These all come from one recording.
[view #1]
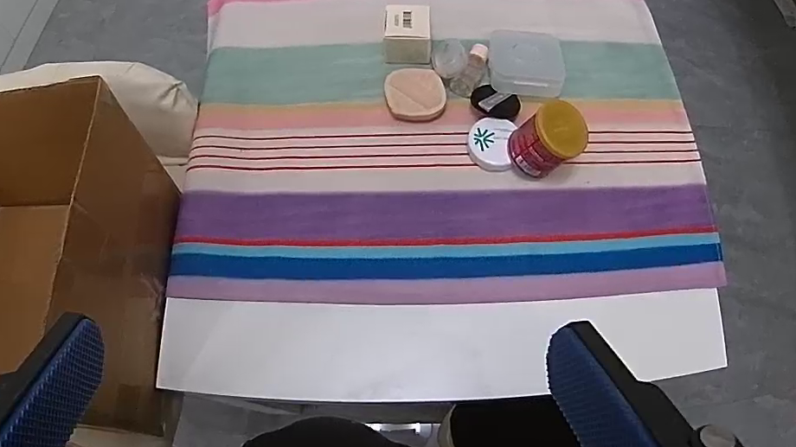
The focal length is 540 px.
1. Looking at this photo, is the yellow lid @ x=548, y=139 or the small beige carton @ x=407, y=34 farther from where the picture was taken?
The small beige carton.
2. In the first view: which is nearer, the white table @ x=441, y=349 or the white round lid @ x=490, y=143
The white table.
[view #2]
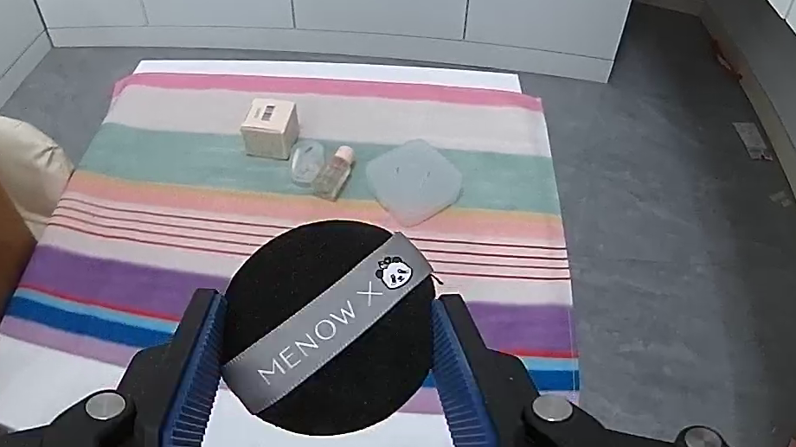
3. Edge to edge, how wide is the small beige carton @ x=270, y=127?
0.066 m.
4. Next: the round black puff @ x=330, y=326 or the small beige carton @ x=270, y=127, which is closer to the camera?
The round black puff.
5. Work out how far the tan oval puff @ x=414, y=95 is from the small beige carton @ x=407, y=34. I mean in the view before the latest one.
0.067 m.
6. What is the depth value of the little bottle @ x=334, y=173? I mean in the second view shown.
0.575 m.
